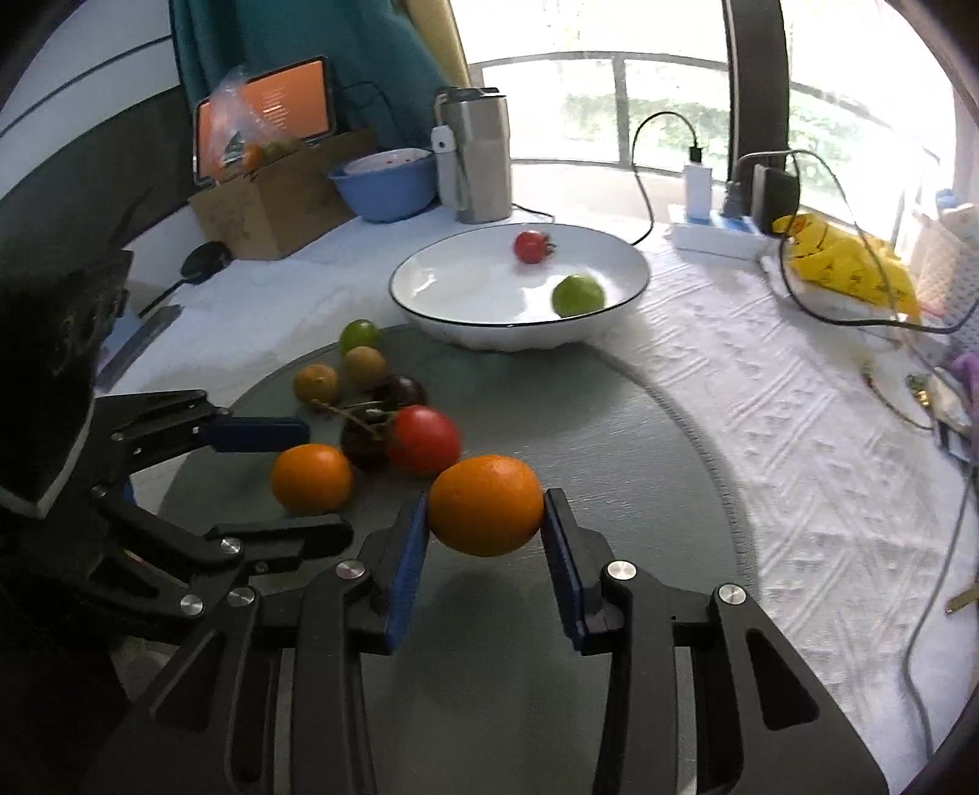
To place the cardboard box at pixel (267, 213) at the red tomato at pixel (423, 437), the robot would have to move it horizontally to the right in the image.
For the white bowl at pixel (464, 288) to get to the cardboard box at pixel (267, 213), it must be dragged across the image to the left.
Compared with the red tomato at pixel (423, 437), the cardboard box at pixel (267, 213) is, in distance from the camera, farther.
